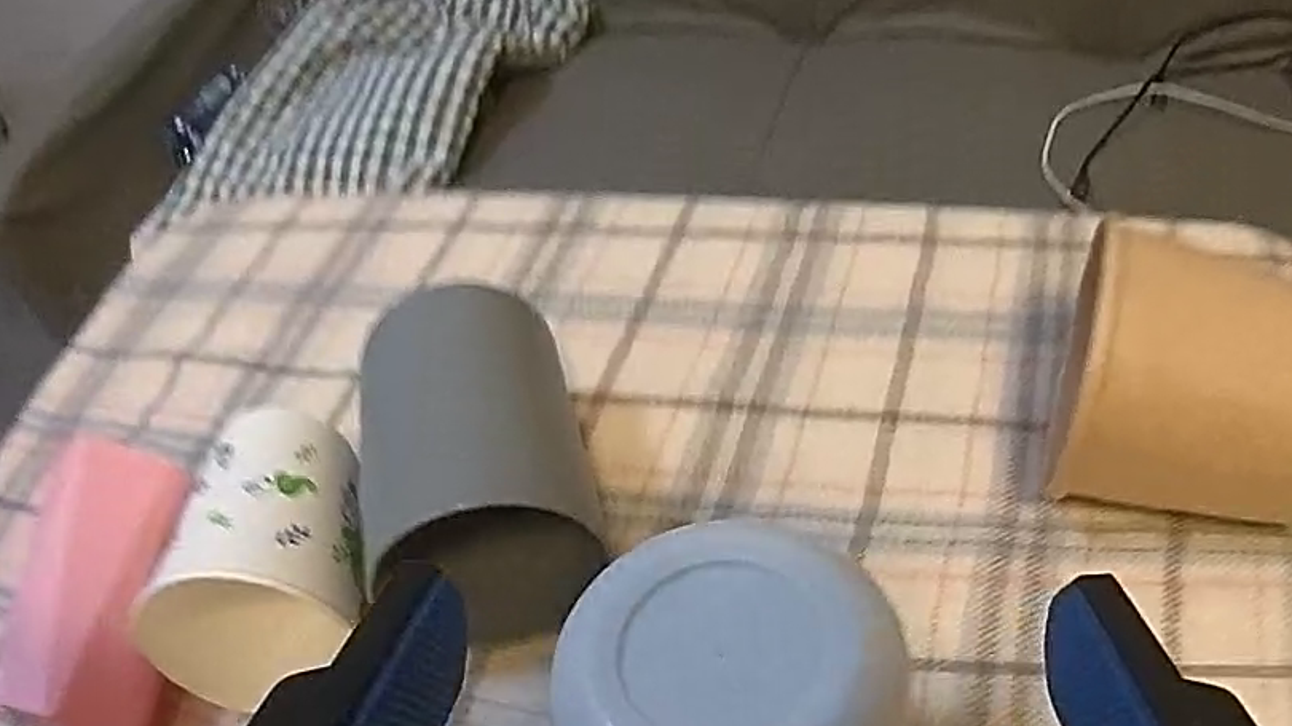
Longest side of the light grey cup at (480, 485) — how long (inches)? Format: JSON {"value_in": 4.5}
